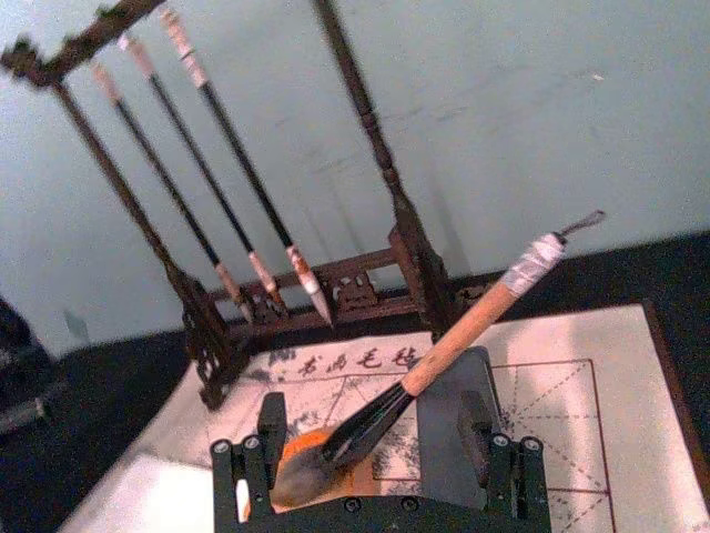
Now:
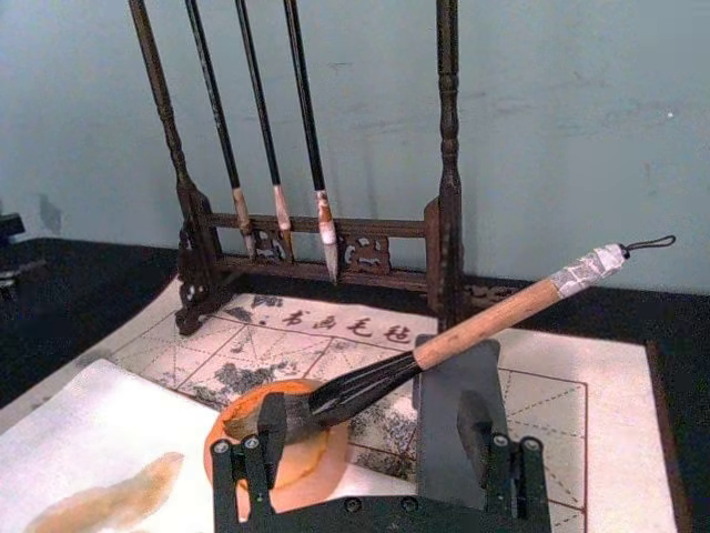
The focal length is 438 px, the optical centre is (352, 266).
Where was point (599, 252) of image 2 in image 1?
[537, 245]
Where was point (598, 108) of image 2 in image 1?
[528, 90]
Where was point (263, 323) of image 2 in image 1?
[281, 379]
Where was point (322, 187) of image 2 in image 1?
[290, 243]
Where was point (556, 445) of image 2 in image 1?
[571, 431]
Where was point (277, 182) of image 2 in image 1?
[251, 249]
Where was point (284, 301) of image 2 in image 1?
[297, 352]
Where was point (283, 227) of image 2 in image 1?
[269, 287]
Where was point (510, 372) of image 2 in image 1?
[516, 367]
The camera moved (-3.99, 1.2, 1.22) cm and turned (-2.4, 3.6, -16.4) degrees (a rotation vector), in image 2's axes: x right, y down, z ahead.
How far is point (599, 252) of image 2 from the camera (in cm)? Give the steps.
Same point in image 1: (537, 245)
Lens distortion: small
Corrected for the turn = (537, 245) rotated by (2.4, -3.6, 16.4) degrees = (507, 276)
Disparity in x = 507 − 599 = -92 px
Pixels from centre = 507 − 352 = 155 px
Depth = (focal length × move right − pixels from centre × move ahead) ÷ disparity = (438 × (-3.99) − 155 × 1.22) ÷ (-92) = (-1747.62 − 189.1) ÷ (-92) = -1936.72 ÷ (-92) = 21.1 cm
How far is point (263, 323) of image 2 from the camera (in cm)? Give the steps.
Same point in image 1: (281, 379)
Lens distortion: small
Corrected for the turn = (281, 379) rotated by (2.4, -3.6, 16.4) degrees = (227, 333)
Disparity in x = 227 − 263 = -36 px
Pixels from centre = 227 − 352 = -125 px
Depth = (focal length × move right − pixels from centre × move ahead) ÷ disparity = (438 × (-3.99) − (-125) × 1.22) ÷ (-36) = (-1747.62 − (-152.5)) ÷ (-36) = -1595.12 ÷ (-36) = 44.3 cm
